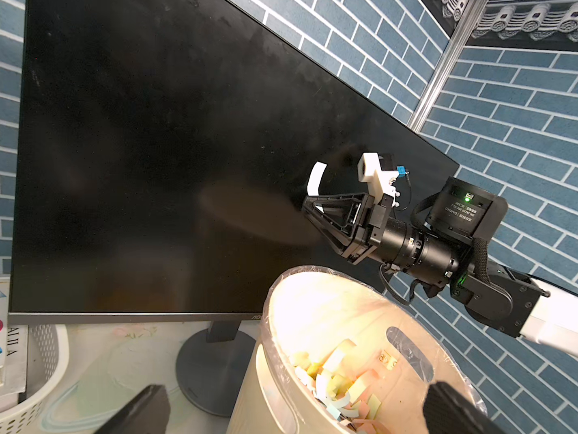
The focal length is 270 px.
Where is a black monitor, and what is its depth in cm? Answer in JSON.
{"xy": [181, 118], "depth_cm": 27.8}
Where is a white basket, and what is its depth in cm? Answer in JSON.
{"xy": [1, 426], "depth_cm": 32.7}
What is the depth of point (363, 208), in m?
0.31
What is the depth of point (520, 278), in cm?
31.6
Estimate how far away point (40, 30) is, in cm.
20.8
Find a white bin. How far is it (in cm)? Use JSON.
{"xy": [322, 309], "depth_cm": 42.6}
